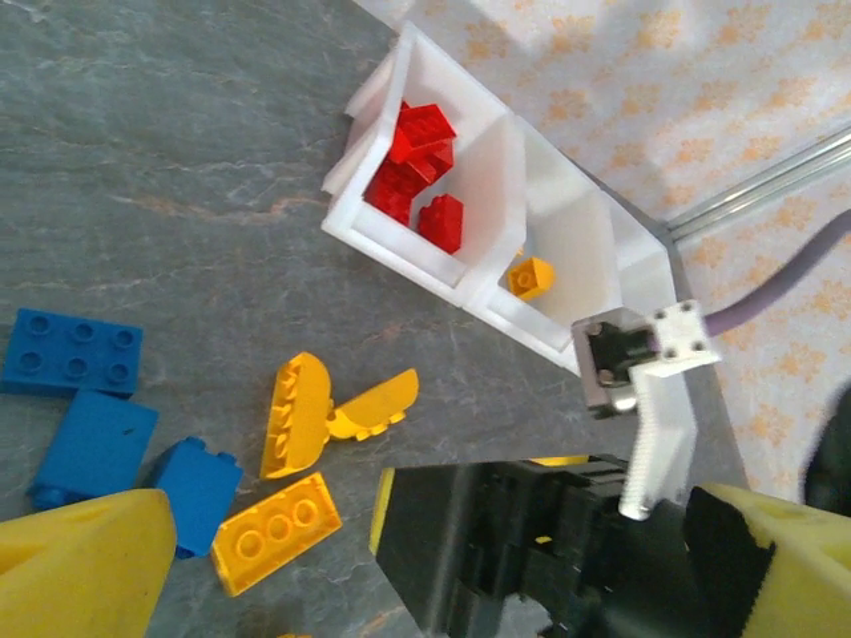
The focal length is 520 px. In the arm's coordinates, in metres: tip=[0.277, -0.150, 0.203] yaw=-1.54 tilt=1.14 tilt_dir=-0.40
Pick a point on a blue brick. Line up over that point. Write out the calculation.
Blue brick: at (200, 479)
Going straight down, the gripper lands at: (129, 572)
Gap right in the picture: about 0.011 m
Gap up in the picture: about 0.036 m
Picture right, in the arm's axes = (cos(yaw), sin(yaw)) = (cos(-1.54), sin(-1.54)) = (0.031, -1.000)
Picture up, in the arm's axes = (-sin(yaw), cos(yaw)) = (1.000, 0.031)
Move = gap right * picture right + gap up * picture up = 0.011 * (0.031, -1.000) + 0.036 * (1.000, 0.031) = (0.036, -0.010) m
New position = tip + move = (0.277, -0.150) + (0.036, -0.010) = (0.313, -0.160) m
Distance to move = sqrt(0.036^2 + (-0.010)^2) = 0.037 m
Lined up to begin with (within 0.02 m)? 0.037 >= 0.02, so no
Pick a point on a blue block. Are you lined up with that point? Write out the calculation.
Blue block: at (60, 355)
Going straight down, the gripper lands at: (129, 572)
Gap right in the picture: about -0.053 m
Gap up in the picture: about 0.080 m
Picture right, in the arm's axes = (cos(yaw), sin(yaw)) = (cos(-1.54), sin(-1.54)) = (0.031, -1.000)
Picture up, in the arm's axes = (-sin(yaw), cos(yaw)) = (1.000, 0.031)
Move = gap right * picture right + gap up * picture up = -0.053 * (0.031, -1.000) + 0.080 * (1.000, 0.031) = (0.078, 0.055) m
New position = tip + move = (0.277, -0.150) + (0.078, 0.055) = (0.355, -0.095) m
Distance to move = sqrt(0.078^2 + 0.055^2) = 0.095 m
Lined up (within 0.02 m)? 0.095 >= 0.02, so no
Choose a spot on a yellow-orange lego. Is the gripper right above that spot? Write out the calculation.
Yellow-orange lego: at (275, 531)
Going straight down, the gripper lands at: (129, 572)
Gap right in the picture: about 0.060 m
Gap up in the picture: about 0.021 m
Picture right, in the arm's axes = (cos(yaw), sin(yaw)) = (cos(-1.54), sin(-1.54)) = (0.031, -1.000)
Picture up, in the arm's axes = (-sin(yaw), cos(yaw)) = (1.000, 0.031)
Move = gap right * picture right + gap up * picture up = 0.060 * (0.031, -1.000) + 0.021 * (1.000, 0.031) = (0.023, -0.059) m
New position = tip + move = (0.277, -0.150) + (0.023, -0.059) = (0.300, -0.209) m
Distance to move = sqrt(0.023^2 + (-0.059)^2) = 0.063 m
Lined up (within 0.02 m)? 0.063 >= 0.02, so no
